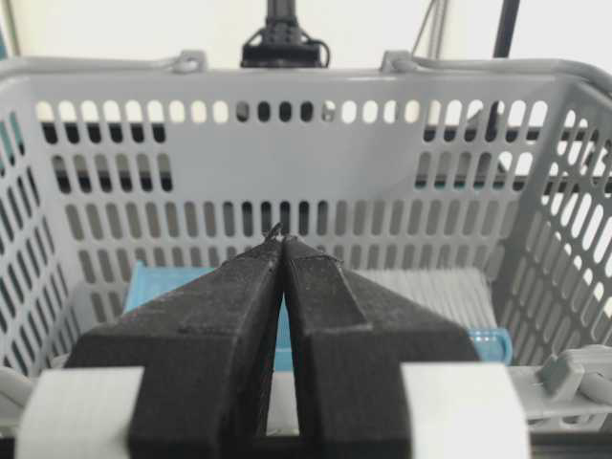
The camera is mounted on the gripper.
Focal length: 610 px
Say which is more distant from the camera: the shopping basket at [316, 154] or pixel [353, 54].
Pixel [353, 54]
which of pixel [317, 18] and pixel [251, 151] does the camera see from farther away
Pixel [317, 18]
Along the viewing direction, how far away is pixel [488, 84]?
397 mm
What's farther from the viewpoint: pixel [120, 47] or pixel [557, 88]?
Pixel [120, 47]
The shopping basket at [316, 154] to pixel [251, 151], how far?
46 mm
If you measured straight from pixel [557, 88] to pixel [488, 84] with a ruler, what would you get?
48 mm
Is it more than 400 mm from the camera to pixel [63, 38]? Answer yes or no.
Yes
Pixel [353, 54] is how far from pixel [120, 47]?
342 mm
